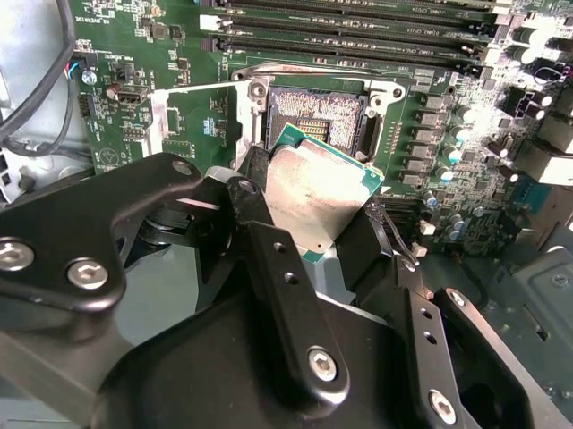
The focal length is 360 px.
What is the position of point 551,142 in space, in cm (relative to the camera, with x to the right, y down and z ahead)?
(16.1, -4.3, 21.3)

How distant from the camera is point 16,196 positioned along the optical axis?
25.3 centimetres

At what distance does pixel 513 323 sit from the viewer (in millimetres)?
219

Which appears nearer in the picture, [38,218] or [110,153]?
[38,218]

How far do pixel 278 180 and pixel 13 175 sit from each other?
8.71 inches

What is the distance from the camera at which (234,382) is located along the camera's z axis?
6.2cm

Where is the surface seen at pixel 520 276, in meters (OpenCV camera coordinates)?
(0.150, 0.041, 0.224)

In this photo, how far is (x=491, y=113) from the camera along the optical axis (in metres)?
0.219

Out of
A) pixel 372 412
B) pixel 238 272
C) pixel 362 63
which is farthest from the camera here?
pixel 362 63

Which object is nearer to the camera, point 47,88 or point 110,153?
point 47,88

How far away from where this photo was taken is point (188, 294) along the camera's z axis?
0.222 m

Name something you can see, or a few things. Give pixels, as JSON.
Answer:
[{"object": "cpu cover", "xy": [162, 121]}]

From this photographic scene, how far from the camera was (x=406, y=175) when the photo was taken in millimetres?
236

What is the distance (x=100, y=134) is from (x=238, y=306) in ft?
0.644

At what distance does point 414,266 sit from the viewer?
0.385 ft

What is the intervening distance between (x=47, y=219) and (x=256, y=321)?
1.85 inches

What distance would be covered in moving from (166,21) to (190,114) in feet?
0.171

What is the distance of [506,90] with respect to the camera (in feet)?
0.693
